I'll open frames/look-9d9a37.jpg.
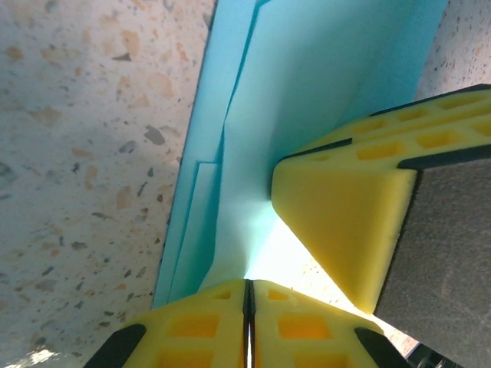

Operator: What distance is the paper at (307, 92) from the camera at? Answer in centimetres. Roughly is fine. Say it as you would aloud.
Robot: eight centimetres
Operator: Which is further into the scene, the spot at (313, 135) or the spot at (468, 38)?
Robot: the spot at (468, 38)
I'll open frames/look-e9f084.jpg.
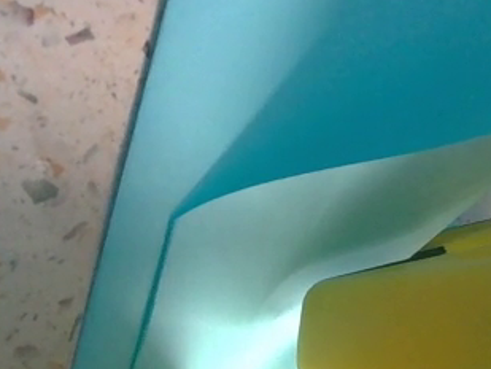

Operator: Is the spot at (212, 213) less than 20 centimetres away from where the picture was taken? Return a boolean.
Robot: true
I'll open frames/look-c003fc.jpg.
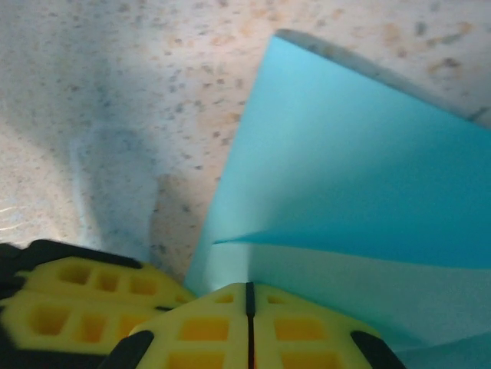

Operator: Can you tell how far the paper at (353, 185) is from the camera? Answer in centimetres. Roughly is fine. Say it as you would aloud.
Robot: seven centimetres
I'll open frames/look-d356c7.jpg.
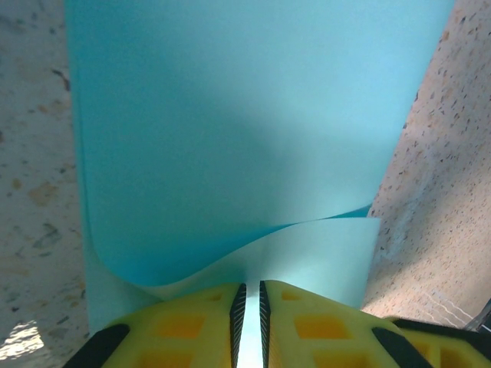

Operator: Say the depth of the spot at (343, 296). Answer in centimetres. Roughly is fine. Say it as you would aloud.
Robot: fourteen centimetres
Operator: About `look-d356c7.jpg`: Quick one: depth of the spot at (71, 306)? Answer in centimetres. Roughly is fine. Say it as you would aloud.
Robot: six centimetres
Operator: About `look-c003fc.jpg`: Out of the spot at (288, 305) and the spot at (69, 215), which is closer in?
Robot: the spot at (288, 305)
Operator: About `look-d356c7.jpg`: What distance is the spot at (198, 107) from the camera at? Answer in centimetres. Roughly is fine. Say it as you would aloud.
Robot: six centimetres
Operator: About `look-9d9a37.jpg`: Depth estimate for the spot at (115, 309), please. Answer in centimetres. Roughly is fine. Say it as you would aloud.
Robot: seven centimetres
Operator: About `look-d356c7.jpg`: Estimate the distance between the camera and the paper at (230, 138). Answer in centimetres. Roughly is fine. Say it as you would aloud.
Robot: seven centimetres
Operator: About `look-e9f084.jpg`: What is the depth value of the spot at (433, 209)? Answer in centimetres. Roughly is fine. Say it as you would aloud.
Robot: thirteen centimetres
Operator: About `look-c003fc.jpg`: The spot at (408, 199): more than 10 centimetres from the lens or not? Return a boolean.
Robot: false
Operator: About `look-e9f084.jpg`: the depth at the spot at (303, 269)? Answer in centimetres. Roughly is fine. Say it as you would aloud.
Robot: eleven centimetres
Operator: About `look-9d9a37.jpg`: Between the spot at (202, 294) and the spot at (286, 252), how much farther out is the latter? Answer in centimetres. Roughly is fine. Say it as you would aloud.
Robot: three centimetres
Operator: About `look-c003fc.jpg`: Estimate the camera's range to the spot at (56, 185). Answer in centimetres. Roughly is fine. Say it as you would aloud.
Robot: eighteen centimetres
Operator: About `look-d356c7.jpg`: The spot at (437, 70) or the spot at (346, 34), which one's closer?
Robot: the spot at (346, 34)
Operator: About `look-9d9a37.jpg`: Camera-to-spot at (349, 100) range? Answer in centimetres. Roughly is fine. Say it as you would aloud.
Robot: ten centimetres
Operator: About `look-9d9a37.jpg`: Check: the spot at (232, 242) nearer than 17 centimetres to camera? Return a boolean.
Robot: true
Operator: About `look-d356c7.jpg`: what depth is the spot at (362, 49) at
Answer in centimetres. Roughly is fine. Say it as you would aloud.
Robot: eight centimetres
